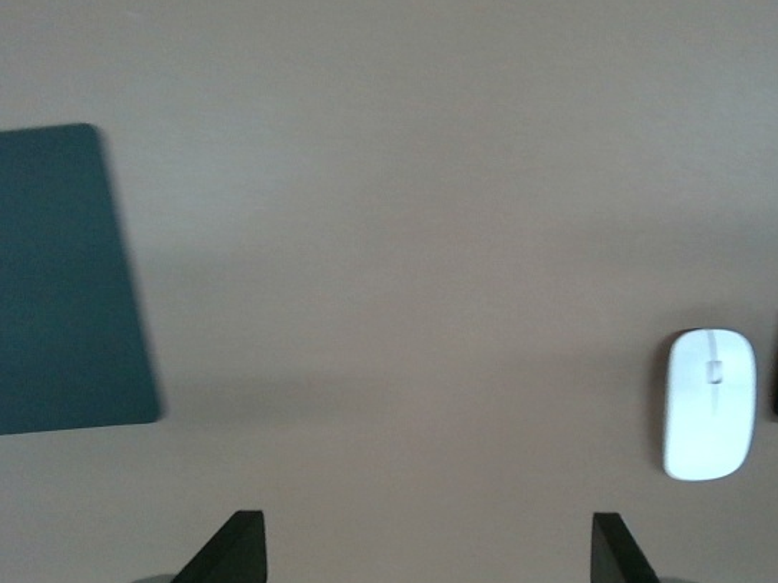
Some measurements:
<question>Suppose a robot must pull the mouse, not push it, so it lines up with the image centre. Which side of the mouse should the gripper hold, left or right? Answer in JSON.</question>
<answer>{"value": "left"}</answer>
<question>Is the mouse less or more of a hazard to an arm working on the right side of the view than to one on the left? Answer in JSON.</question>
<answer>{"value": "more"}</answer>
